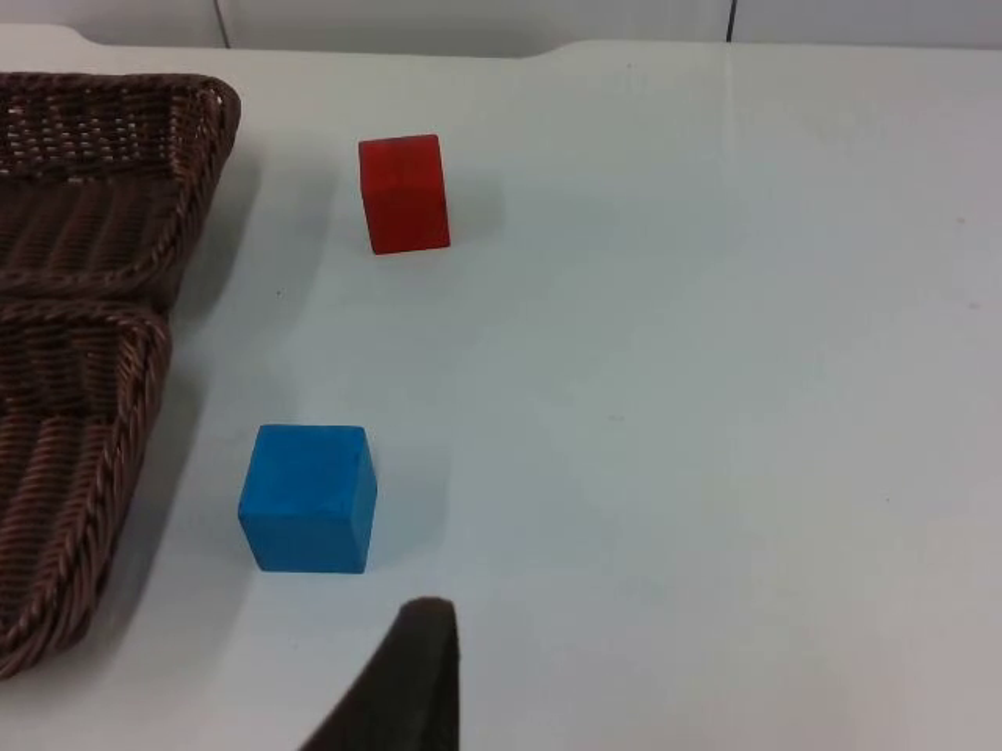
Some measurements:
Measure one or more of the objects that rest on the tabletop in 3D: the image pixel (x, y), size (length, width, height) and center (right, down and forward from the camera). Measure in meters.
blue cube: [309, 495]; [0.052, 0.049, 0.048]; [-0.084, 0.059, 0.435] m

